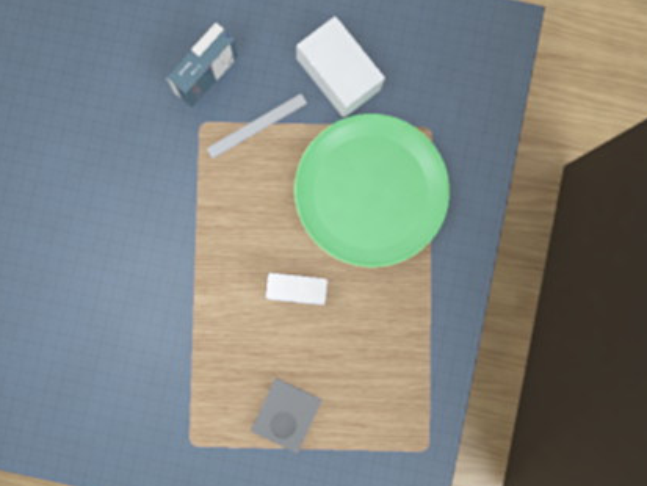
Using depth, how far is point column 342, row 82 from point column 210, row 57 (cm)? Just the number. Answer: 15.4
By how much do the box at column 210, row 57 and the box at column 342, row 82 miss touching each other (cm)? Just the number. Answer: 7.2
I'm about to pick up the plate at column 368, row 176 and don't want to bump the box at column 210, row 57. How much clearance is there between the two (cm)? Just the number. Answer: 14.0
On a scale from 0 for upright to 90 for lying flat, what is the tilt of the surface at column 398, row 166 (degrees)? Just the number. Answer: 90
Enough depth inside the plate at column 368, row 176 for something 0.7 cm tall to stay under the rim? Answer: Yep
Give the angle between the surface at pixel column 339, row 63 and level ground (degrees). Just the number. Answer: 0
